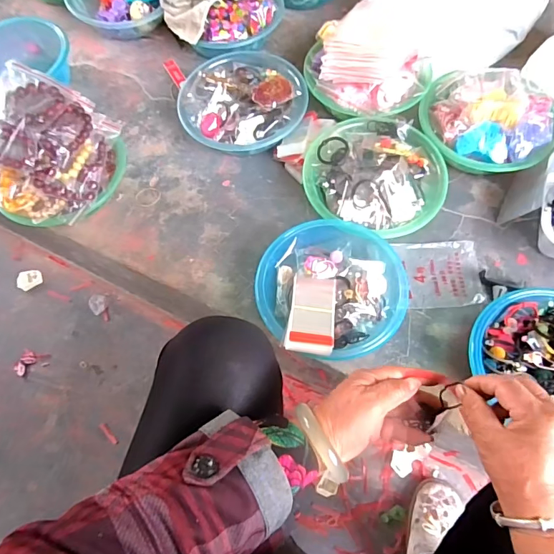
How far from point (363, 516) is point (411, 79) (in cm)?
78.7

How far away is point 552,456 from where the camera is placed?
0.979 ft

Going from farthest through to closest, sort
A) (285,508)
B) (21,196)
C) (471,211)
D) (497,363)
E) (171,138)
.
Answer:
(171,138), (471,211), (21,196), (497,363), (285,508)

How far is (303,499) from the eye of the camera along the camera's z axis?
2.415 feet

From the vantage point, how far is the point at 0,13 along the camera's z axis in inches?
41.55

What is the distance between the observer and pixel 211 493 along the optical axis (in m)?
0.308

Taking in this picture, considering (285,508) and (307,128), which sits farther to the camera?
(307,128)

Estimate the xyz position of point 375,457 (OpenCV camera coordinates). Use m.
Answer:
(0.180, 0.332, 0.753)

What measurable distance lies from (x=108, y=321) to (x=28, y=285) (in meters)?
0.209

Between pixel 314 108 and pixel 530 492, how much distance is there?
749 millimetres

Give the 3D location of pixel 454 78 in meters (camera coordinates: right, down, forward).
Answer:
(0.335, -0.371, 0.816)

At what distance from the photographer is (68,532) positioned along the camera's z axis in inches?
10.76

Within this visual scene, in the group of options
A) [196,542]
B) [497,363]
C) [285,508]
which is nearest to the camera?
[196,542]

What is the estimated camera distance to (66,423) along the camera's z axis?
2.635 ft

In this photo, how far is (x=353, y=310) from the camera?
63.1cm

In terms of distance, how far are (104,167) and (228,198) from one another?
21.7 cm

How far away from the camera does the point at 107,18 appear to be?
0.954m

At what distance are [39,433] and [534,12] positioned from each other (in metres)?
1.335

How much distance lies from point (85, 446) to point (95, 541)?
58.0 centimetres

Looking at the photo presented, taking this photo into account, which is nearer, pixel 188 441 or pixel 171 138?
pixel 188 441

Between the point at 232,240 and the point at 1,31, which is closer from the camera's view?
the point at 232,240

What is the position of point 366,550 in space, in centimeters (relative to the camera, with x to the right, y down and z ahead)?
(15.4, 47.0, 69.7)

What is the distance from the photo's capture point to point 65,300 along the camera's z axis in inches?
36.08
